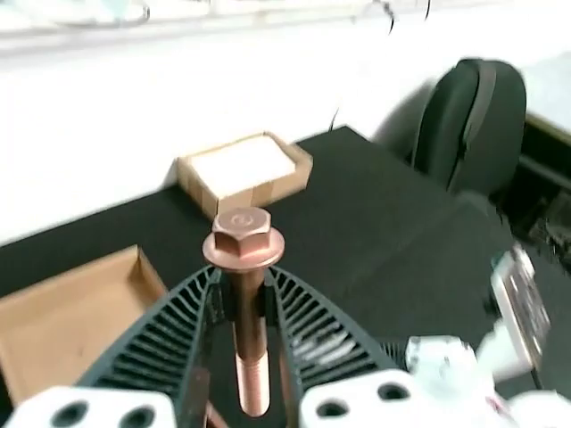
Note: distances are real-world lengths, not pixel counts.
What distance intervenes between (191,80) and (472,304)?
535mm

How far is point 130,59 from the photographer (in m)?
0.529

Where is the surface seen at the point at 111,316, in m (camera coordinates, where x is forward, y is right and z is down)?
(0.473, -0.190, 0.126)

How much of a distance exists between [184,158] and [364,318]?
0.379 metres

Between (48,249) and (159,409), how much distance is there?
1.768 feet

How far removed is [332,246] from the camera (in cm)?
63.6

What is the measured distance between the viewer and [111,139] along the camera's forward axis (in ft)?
1.890

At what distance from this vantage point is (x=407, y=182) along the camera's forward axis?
2.735 feet

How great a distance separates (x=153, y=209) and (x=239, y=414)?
0.331 metres

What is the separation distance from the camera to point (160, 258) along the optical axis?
0.558 metres

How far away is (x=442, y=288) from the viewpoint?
61.8 centimetres

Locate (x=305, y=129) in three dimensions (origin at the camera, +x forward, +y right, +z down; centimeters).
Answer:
(86.0, 6.4, -16.5)

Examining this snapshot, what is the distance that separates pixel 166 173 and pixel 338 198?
307 millimetres

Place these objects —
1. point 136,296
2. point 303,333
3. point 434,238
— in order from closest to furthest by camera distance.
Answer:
point 303,333 → point 136,296 → point 434,238

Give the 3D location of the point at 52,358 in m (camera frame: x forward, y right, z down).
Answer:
(0.419, -0.230, 0.156)

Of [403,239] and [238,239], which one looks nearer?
[238,239]

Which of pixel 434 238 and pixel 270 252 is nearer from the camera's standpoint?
pixel 270 252

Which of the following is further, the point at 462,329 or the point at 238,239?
the point at 462,329

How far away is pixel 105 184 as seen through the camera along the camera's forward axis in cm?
61.2

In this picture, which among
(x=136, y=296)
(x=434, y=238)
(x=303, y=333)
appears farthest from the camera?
(x=434, y=238)

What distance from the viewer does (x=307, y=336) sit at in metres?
0.092

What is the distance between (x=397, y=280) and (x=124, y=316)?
1.263ft

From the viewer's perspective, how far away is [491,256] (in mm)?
707
